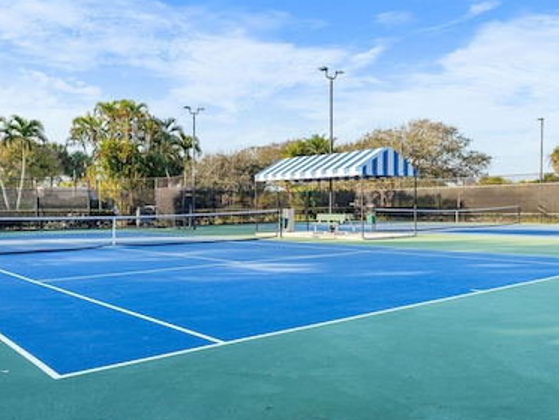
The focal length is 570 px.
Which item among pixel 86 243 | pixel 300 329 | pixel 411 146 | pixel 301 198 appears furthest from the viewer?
pixel 411 146

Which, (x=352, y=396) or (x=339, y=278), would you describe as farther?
(x=339, y=278)

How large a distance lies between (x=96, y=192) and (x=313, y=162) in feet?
49.0

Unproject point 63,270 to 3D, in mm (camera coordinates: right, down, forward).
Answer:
(-4429, 1247, 11687)

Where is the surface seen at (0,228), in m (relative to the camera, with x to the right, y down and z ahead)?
(-13.96, 0.94, 28.55)

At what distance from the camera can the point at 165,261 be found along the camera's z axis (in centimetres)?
1340

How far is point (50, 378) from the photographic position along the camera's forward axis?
173 inches

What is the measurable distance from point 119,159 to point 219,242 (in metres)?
22.4

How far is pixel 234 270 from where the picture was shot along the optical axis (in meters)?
11.6

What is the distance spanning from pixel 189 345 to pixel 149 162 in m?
36.7

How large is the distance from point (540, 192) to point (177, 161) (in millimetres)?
26861

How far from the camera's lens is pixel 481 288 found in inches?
349

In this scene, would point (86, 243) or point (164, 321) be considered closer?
point (164, 321)

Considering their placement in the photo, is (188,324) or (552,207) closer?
(188,324)

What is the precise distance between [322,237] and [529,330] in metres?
16.0

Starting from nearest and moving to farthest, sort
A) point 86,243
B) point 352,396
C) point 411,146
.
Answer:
point 352,396 < point 86,243 < point 411,146

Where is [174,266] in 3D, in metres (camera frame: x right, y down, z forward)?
(-2.28, 1.22, 12.42)

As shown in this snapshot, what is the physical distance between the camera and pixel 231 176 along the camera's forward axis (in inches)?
2004

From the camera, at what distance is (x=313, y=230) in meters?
27.2

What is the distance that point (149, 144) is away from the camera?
141ft

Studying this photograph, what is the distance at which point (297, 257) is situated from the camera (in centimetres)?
1444

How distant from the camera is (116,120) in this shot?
42.2m

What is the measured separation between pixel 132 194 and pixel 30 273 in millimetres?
21865
